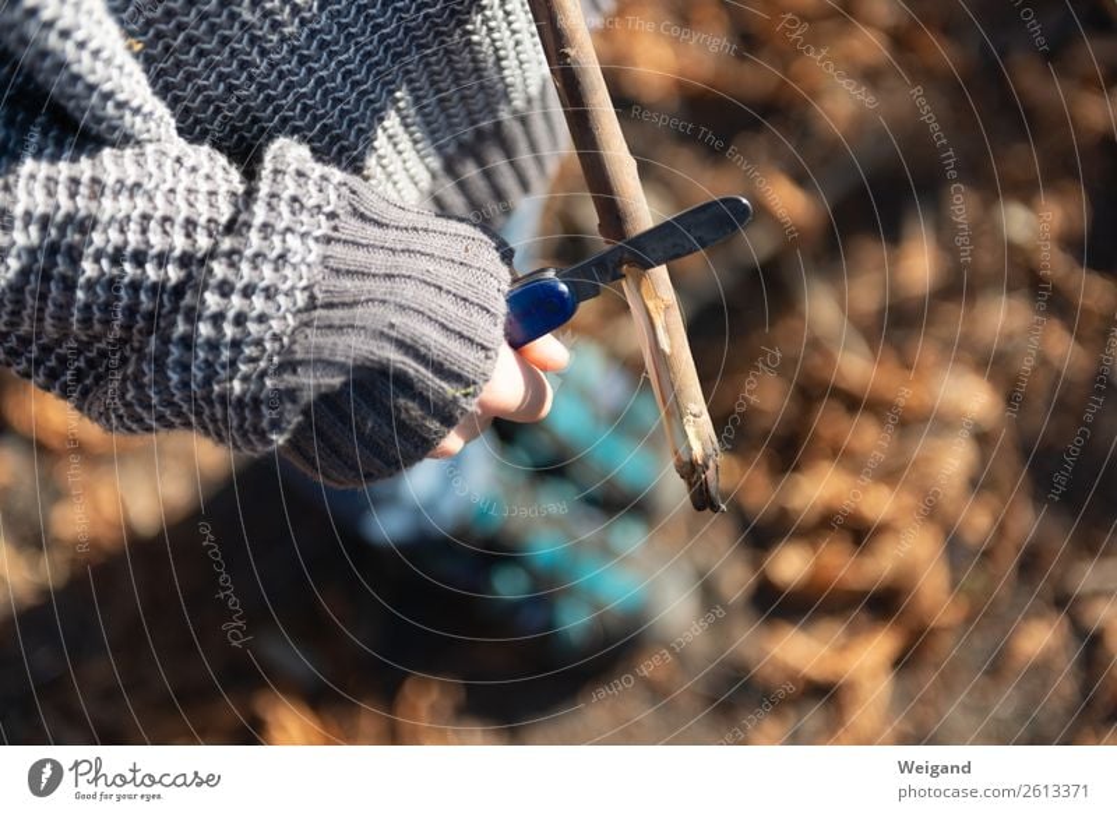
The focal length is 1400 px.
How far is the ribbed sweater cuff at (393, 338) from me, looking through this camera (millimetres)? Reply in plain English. Looking through the camera, the ribbed sweater cuff at (393, 338) is about 447 mm away.
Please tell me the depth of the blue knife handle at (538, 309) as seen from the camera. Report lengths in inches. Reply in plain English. The blue knife handle at (538, 309) sits 18.4 in from the camera.
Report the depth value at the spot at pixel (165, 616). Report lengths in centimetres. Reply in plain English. Relative to the camera, the spot at pixel (165, 616) sits at a depth of 62.9 cm.
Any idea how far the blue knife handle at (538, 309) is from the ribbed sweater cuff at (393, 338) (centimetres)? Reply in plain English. The Euclidean distance from the blue knife handle at (538, 309) to the ribbed sweater cuff at (393, 338) measures 5.2 cm.
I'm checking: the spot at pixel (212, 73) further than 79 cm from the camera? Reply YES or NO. NO.
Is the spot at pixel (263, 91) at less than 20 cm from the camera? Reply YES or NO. NO.
